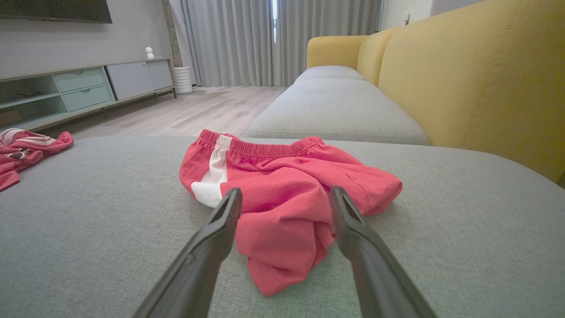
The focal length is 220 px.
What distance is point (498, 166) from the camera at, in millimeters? 361 mm
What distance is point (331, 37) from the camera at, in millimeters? 2493 mm
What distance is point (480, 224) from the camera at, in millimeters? 232 mm
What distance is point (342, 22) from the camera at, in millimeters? 3057 mm
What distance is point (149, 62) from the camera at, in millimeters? 2414 mm
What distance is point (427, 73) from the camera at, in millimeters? 711 mm
